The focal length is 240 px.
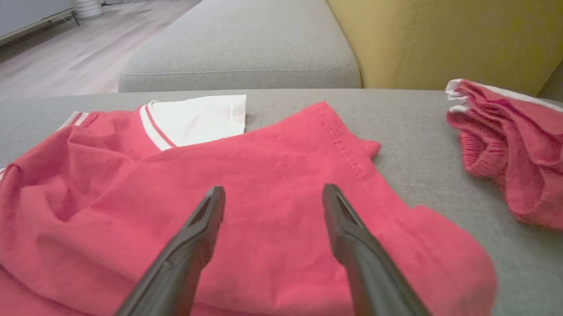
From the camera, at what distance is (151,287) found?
0.193 feet

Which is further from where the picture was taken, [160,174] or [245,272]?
[160,174]

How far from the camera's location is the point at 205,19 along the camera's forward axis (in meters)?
0.718

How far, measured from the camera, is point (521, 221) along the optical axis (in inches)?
6.63

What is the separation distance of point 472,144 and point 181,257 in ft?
0.803

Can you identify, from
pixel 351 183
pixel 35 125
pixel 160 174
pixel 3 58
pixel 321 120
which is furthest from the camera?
pixel 3 58

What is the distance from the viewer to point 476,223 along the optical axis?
0.569 feet

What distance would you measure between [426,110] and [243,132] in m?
0.221

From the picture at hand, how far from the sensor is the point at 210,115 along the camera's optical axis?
0.840ft

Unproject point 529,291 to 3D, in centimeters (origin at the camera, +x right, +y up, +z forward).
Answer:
(14.9, -8.0, 14.0)

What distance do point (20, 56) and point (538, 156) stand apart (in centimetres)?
291.3

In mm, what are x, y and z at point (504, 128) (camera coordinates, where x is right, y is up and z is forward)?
(158, 21, 176)

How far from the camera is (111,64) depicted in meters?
1.546

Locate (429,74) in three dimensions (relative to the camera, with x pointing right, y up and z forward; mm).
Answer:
(261, 147, 448)

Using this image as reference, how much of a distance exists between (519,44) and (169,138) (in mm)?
545

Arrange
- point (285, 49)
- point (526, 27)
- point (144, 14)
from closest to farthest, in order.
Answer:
point (526, 27) < point (285, 49) < point (144, 14)

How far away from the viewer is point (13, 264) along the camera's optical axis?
0.425ft

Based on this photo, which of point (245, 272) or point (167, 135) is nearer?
point (245, 272)

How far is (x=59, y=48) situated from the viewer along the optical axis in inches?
74.25

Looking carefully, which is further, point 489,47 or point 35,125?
point 489,47

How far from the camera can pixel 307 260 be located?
5.60 inches

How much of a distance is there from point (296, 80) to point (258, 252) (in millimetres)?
440

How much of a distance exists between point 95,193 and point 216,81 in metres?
0.392
